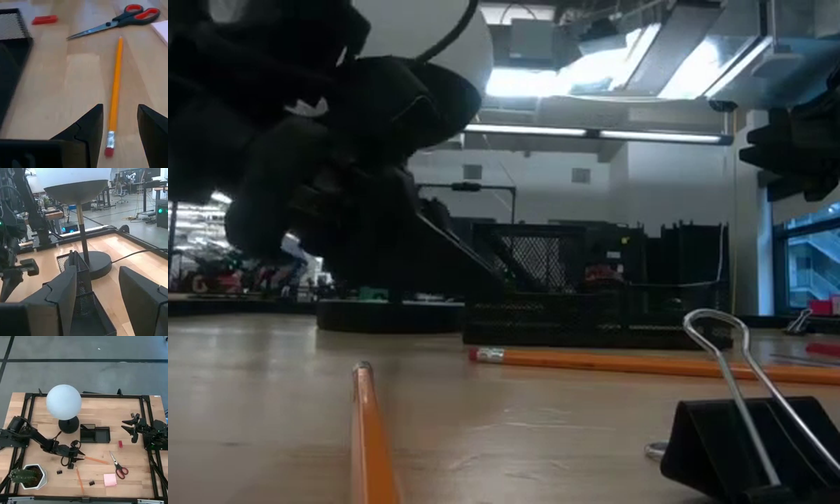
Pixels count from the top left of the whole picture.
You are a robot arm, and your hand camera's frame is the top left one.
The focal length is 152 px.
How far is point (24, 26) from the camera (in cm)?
22.0
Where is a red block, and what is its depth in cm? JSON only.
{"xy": [44, 19], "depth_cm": 29.1}
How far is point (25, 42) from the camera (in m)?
0.235
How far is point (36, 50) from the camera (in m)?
0.229
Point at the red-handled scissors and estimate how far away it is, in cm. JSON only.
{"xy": [115, 19], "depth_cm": 28.1}
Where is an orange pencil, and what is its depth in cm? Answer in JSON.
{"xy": [115, 93], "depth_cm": 16.5}
